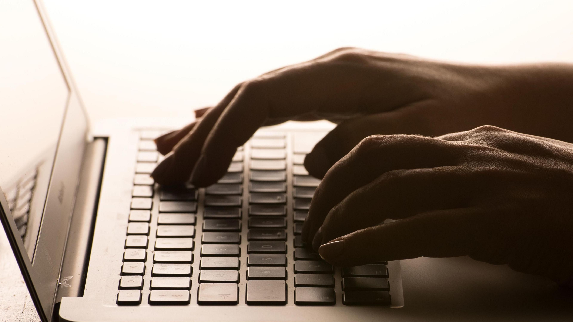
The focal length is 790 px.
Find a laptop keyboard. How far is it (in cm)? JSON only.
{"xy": [226, 232], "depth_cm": 32.2}
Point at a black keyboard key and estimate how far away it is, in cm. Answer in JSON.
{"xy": [365, 283], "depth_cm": 29.9}
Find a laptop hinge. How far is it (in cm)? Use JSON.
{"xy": [82, 223], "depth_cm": 33.0}
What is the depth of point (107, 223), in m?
0.325
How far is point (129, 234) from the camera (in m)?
0.319
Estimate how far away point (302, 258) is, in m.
0.309
